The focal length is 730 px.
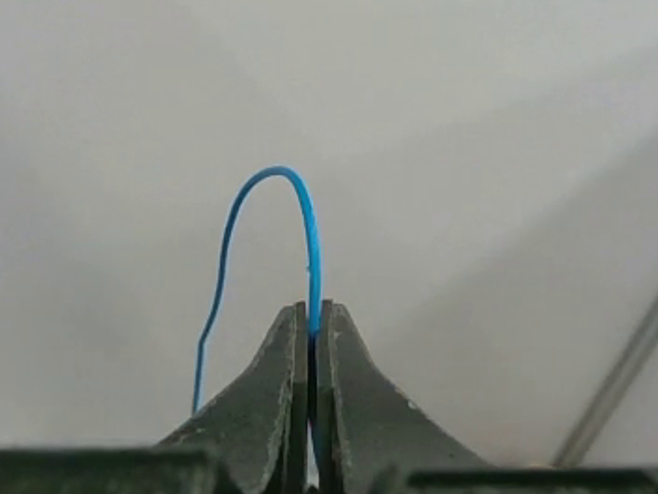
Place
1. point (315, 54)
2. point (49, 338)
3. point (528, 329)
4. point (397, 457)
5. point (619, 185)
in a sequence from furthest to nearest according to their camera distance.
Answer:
point (528, 329) → point (619, 185) → point (49, 338) → point (315, 54) → point (397, 457)

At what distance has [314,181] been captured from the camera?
30.76 inches

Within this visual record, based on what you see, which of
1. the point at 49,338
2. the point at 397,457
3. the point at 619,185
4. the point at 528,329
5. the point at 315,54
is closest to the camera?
the point at 397,457

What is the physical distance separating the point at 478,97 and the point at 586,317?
40.5cm

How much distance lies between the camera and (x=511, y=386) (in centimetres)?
105.0

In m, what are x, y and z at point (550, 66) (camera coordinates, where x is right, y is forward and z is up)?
(0.245, 0.803, 0.200)

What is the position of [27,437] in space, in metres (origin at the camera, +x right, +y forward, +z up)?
(-0.344, 0.830, -0.216)

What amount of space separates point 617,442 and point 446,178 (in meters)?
0.516

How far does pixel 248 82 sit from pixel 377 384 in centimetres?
63.5

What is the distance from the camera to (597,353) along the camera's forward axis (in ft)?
3.525

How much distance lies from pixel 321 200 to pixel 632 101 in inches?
15.54

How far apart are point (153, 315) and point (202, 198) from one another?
0.150 metres

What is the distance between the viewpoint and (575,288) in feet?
3.253

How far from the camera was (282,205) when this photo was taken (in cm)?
78.5

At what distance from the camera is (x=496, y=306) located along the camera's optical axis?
37.81 inches

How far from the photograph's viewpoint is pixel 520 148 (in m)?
0.848

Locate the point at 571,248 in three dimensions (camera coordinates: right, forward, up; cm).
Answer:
(31.6, 95.4, -0.2)

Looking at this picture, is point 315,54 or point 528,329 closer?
point 315,54

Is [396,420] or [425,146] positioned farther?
[425,146]

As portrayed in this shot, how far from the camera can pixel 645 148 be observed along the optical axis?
35.72 inches

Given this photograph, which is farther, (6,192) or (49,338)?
(49,338)

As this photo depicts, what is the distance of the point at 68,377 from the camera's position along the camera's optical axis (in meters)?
0.806

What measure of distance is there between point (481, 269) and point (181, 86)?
444 millimetres
